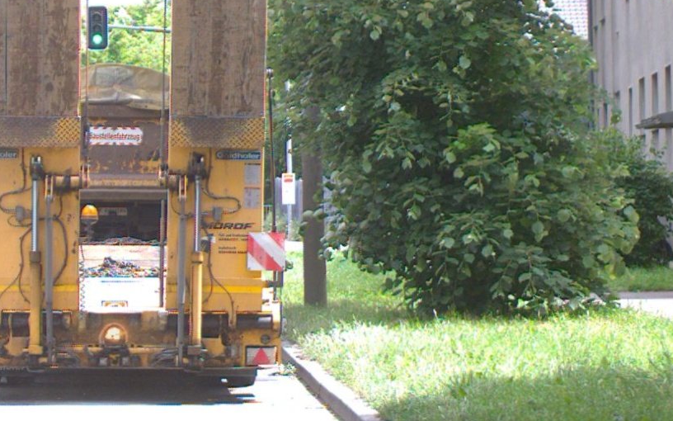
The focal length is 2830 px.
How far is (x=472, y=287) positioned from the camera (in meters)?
30.0

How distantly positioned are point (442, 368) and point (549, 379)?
2.55 m

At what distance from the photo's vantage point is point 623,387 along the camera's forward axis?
728 inches

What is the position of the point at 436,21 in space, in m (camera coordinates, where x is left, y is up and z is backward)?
(-1.04, 1.95, -29.58)

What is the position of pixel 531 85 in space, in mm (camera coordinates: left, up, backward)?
(-2053, 1309, -30052)

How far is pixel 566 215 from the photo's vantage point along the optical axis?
29614 millimetres

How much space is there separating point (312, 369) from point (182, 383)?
1607 millimetres

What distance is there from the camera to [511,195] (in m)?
29.6

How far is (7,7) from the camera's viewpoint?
20539 mm

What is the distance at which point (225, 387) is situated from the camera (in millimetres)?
22811

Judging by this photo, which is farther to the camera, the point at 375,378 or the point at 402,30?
the point at 402,30

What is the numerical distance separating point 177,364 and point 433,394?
264 cm

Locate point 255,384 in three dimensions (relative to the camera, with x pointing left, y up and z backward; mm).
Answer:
(655, -1393, -22818)

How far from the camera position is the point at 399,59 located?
2982 centimetres

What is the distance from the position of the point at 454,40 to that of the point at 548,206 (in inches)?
81.0

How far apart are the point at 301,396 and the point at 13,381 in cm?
238

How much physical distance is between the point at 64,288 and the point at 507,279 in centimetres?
1020

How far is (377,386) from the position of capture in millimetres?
21135

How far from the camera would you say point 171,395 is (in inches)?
861
